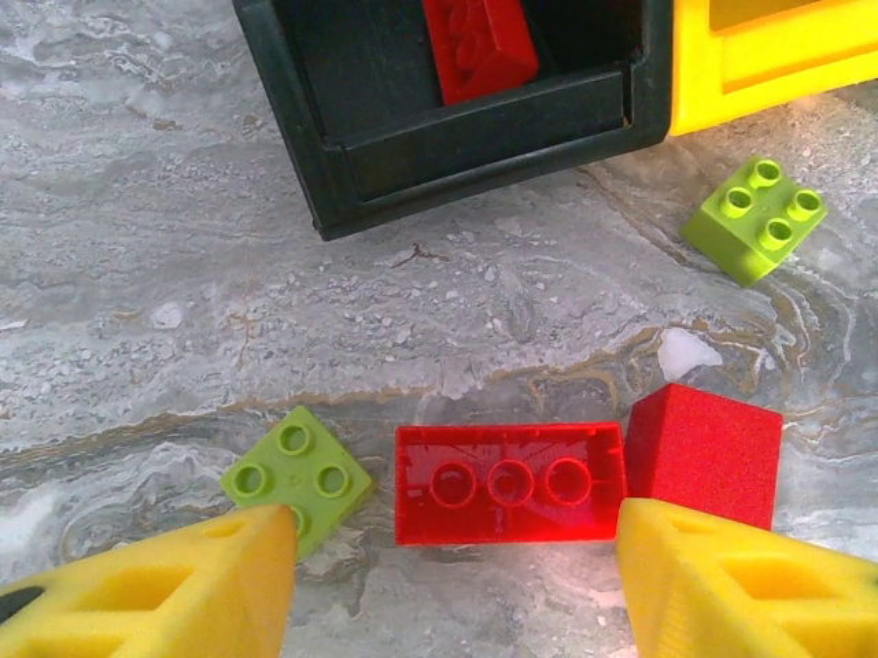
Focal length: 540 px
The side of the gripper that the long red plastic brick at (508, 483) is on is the right.
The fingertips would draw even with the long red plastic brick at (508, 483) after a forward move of 5 cm.
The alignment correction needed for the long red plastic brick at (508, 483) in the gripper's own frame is 2 cm to the right and 3 cm down.
